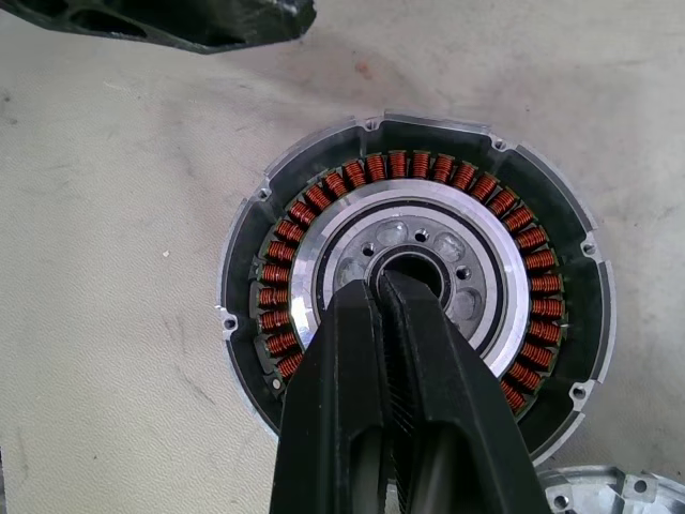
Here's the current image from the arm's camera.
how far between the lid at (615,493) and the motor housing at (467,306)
About 0.053 m
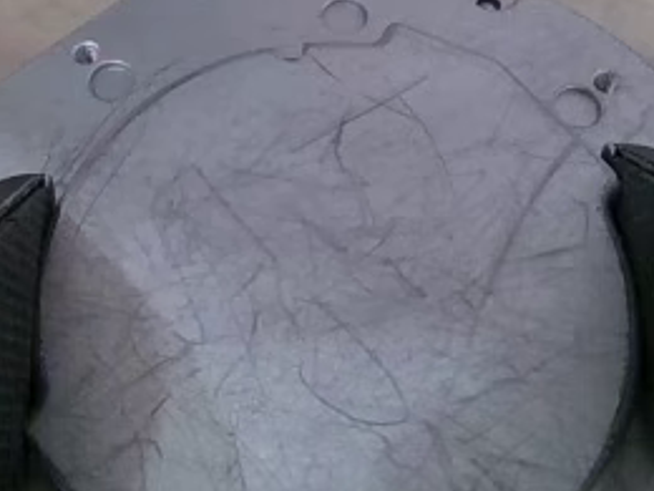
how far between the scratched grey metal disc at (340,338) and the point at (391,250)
About 0.010 m
